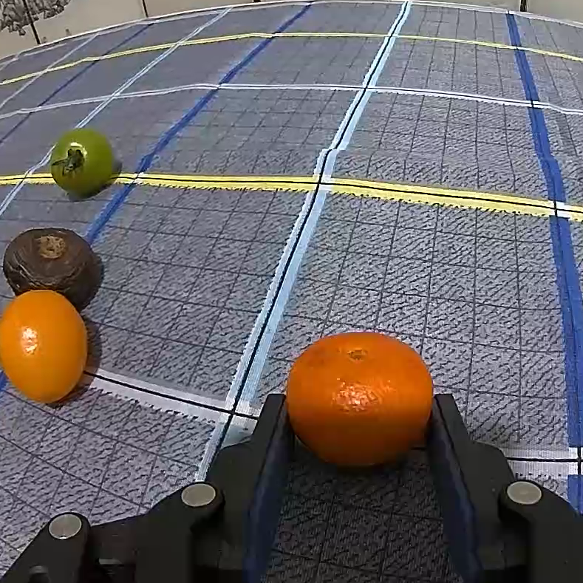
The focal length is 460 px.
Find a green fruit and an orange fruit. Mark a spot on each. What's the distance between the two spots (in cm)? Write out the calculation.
Green fruit: pixel (83, 157), depth ≈ 19.6 cm
Orange fruit: pixel (358, 391), depth ≈ 10.3 cm
Gap across the image ≈ 16.7 cm
Depth gap = 19.6 - 10.3 = 9.3 cm
Distance = √(gap across the image² + depth gap²) = √(16.7² + 9.3²) = 19.1 cm
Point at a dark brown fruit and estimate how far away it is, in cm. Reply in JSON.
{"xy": [50, 258], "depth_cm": 14.9}
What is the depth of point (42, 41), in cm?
106.8
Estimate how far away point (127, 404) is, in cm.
13.6
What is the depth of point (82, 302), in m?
0.16
